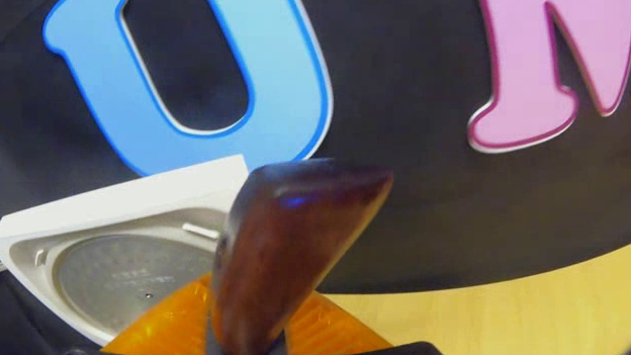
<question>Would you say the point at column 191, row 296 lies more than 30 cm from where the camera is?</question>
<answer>No</answer>
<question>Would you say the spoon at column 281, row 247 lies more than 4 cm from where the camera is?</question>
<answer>Yes</answer>
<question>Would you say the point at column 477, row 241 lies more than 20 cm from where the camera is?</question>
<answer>Yes</answer>
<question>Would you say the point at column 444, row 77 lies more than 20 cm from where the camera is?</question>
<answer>Yes</answer>
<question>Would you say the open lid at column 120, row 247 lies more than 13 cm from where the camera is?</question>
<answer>Yes</answer>
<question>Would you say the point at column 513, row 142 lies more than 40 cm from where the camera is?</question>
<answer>No</answer>
